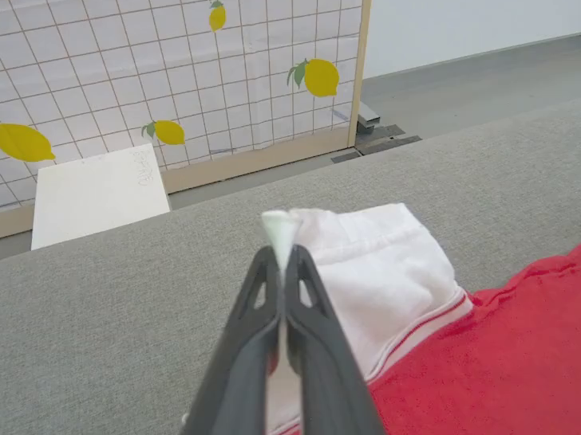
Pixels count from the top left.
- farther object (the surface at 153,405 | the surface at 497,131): the surface at 497,131
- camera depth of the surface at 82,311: 242 millimetres
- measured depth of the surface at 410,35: 997 millimetres
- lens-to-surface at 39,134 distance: 630 millimetres
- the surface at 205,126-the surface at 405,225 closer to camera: the surface at 405,225
